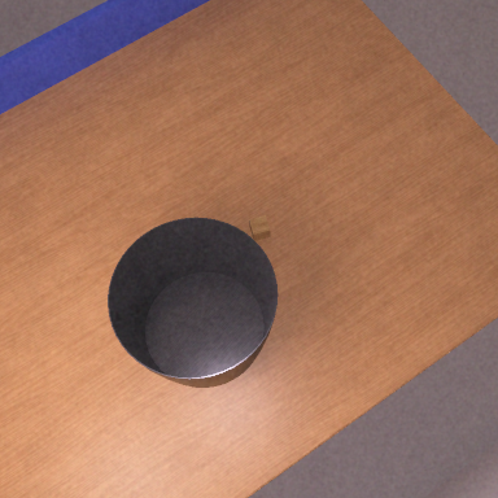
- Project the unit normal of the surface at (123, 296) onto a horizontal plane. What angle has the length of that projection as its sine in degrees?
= 84
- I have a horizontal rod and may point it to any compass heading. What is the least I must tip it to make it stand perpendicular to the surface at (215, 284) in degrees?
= 90
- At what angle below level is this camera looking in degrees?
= 67
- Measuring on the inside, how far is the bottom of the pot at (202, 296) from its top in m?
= 0.18
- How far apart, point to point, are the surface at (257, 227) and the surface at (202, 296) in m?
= 0.16
